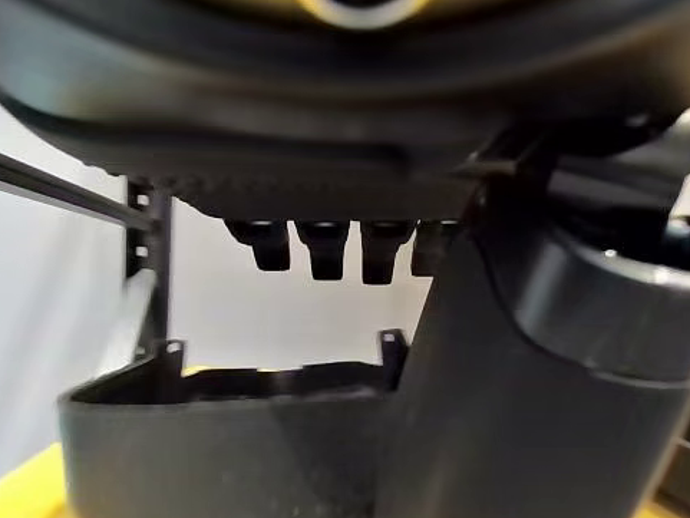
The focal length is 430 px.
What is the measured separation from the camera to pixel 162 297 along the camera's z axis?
1.778 ft

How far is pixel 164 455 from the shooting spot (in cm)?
10.1

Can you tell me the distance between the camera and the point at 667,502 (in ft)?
0.714

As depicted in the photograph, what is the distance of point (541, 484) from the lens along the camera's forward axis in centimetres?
5.9

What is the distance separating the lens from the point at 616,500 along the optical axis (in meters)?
0.058

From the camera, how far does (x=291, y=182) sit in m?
0.071

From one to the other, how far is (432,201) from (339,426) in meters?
0.050

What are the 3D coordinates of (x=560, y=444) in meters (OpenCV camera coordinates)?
(0.030, 0.026, 0.057)

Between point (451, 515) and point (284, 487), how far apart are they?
43mm

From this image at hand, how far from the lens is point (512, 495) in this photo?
0.061m

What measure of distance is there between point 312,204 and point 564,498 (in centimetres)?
6.3

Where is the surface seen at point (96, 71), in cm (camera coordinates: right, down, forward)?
(-2.8, -2.1, 5.2)

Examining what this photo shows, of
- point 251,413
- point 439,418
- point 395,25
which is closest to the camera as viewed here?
point 395,25

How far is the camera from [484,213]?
2.41 inches

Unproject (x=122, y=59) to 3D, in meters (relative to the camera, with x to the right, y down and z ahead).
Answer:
(-0.024, -0.021, 0.050)

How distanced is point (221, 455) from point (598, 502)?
0.076 m

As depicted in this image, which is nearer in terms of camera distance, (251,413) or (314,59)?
(314,59)

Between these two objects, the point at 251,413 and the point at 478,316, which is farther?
the point at 251,413

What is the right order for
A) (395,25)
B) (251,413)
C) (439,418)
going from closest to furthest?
(395,25) < (439,418) < (251,413)

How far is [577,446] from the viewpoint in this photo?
57 mm

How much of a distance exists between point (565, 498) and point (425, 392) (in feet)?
0.081
